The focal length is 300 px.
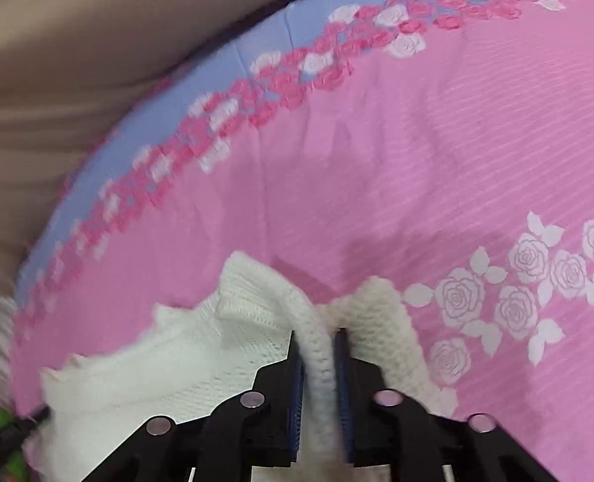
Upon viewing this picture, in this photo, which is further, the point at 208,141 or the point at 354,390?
the point at 208,141

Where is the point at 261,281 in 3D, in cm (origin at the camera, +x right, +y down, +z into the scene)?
(-1.7, 1.9, 14.1)

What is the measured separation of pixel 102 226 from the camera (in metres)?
0.342

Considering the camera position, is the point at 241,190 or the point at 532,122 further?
the point at 241,190

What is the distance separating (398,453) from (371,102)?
0.660 feet

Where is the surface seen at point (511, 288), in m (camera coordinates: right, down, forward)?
(0.095, 0.019, 0.110)

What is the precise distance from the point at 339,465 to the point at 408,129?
0.183 metres

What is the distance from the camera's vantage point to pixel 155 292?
0.762 ft

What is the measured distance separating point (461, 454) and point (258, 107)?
27.6 cm

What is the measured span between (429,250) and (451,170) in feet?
0.157

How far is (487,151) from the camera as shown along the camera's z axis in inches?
5.43

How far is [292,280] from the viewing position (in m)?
0.170

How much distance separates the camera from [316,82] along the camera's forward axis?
0.229 metres

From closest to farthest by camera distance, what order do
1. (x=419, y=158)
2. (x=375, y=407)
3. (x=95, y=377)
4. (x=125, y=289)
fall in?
(x=375, y=407), (x=419, y=158), (x=95, y=377), (x=125, y=289)

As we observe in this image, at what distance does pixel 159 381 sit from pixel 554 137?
0.292 metres

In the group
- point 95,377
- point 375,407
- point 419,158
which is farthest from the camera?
point 95,377

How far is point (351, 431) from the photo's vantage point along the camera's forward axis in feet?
0.220

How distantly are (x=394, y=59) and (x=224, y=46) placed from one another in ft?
0.950

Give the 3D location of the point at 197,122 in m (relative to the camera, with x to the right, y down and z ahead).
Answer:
(-0.109, -0.129, 0.302)

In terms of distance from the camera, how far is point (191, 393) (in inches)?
6.36

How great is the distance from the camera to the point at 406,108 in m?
0.175

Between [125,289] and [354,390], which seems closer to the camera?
[354,390]

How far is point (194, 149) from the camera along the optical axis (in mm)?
281
